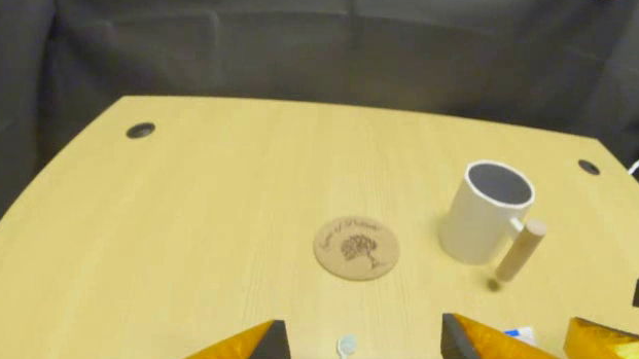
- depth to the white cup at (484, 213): 0.296 m
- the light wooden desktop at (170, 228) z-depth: 0.356 m
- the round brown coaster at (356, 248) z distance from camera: 0.350 m
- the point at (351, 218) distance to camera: 0.384 m
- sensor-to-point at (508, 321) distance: 0.270 m
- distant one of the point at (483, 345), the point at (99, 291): the point at (99, 291)
